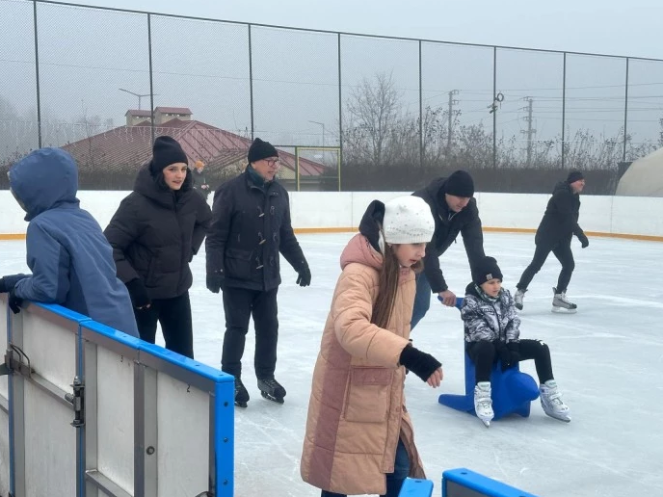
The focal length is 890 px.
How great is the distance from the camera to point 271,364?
4698mm

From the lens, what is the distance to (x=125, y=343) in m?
2.22

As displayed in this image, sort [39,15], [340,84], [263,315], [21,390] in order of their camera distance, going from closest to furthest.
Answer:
[21,390], [263,315], [39,15], [340,84]

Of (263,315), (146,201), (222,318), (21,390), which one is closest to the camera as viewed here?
(21,390)

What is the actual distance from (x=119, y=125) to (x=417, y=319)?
14.0 meters

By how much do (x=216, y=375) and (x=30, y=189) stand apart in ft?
4.74

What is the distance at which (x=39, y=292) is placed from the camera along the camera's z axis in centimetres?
284

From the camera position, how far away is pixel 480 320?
458 centimetres

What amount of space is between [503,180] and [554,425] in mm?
18349

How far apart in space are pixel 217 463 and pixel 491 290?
2.93m

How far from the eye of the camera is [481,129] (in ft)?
73.3

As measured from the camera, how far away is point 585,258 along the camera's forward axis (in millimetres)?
13495

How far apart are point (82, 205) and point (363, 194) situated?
6403 millimetres

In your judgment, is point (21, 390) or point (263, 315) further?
point (263, 315)

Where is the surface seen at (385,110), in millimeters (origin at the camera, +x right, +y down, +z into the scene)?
(1313, -3335, 21541)

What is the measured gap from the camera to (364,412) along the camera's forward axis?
8.15 ft

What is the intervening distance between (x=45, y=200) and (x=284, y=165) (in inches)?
666

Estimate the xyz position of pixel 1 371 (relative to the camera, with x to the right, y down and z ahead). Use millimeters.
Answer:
(-1158, 431, 3133)

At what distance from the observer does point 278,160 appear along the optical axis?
15.1 ft

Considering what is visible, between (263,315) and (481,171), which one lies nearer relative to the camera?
(263,315)

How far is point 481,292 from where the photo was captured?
4631 millimetres

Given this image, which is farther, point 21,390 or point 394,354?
point 21,390

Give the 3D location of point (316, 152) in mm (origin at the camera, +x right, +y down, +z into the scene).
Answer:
(-339, -2173, 20242)
